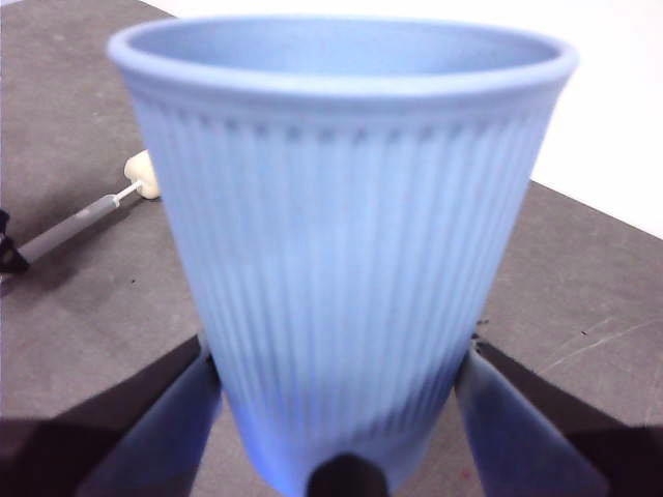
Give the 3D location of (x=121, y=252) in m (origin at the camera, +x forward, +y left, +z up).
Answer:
(0.501, 0.233, -0.006)

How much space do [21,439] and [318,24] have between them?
9.3 centimetres

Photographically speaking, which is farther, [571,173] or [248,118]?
[571,173]

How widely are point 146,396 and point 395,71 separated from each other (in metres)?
0.085

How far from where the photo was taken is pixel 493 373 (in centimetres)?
10.1

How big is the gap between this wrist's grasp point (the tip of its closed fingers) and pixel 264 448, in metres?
0.038

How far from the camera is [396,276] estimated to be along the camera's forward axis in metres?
0.068

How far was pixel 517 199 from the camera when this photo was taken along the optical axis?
0.073m

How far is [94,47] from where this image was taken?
75.2cm

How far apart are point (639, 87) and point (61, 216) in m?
0.734

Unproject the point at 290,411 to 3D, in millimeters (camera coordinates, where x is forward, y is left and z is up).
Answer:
(92, 10, -32)

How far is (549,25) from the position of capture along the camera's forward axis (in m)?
0.624

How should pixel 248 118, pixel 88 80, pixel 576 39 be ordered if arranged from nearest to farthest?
1. pixel 248 118
2. pixel 576 39
3. pixel 88 80

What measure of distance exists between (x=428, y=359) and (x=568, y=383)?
507 mm

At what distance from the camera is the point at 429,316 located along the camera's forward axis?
0.077 m

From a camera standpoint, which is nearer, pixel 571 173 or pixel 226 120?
pixel 226 120

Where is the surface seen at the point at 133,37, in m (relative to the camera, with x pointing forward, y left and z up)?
(0.073, 0.032, 0.033)

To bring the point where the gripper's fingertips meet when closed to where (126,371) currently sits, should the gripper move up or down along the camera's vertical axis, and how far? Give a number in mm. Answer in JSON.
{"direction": "down", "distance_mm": 85}

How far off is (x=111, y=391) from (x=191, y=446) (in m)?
0.023

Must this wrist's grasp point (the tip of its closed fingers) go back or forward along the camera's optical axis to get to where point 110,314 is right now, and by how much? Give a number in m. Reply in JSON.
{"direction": "forward", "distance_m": 0.317}

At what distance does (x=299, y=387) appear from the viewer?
8.5 cm

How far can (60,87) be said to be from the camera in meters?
0.664

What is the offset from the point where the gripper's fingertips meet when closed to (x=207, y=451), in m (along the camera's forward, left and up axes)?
(0.255, 0.109, -0.144)

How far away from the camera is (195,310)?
0.476 m

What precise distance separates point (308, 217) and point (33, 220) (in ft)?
1.801

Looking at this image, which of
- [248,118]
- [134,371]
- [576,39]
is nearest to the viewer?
[248,118]

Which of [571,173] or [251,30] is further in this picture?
[571,173]
